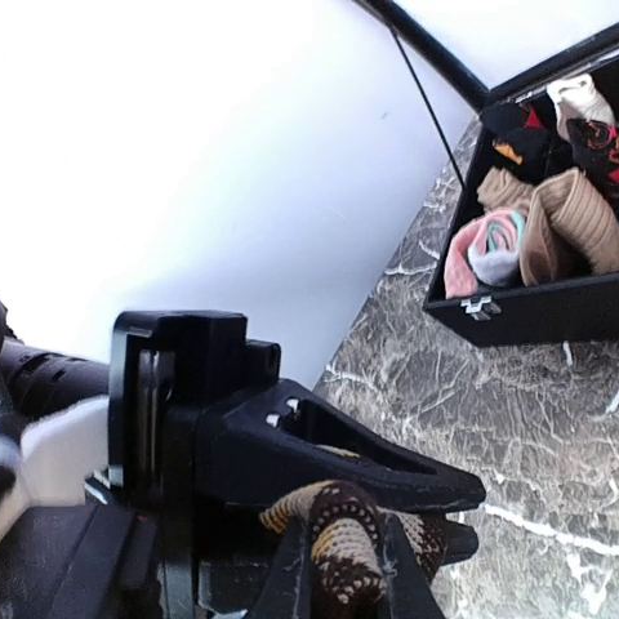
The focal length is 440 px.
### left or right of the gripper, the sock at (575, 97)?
right

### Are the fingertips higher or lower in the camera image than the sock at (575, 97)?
lower

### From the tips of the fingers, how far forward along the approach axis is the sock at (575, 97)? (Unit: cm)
30.9 centimeters

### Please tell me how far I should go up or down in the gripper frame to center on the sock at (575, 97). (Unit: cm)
up 11.8 centimeters

